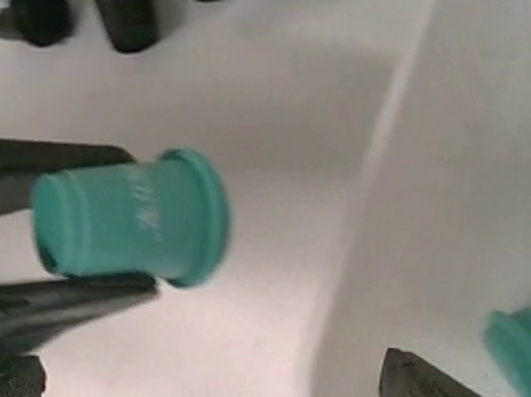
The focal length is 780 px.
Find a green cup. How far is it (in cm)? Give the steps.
Position in the image: (154, 219)
Edge pixels: (34, 218), (229, 218)
Size in the image = 229 − 34 = 195 px
Actual size ≈ 4.7 cm
Depth = focal length × actual size ÷ size in the image = 780 × 4.7 ÷ 195 = 18.8 cm
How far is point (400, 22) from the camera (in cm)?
31.6
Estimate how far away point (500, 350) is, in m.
0.233
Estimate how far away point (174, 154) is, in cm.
19.5
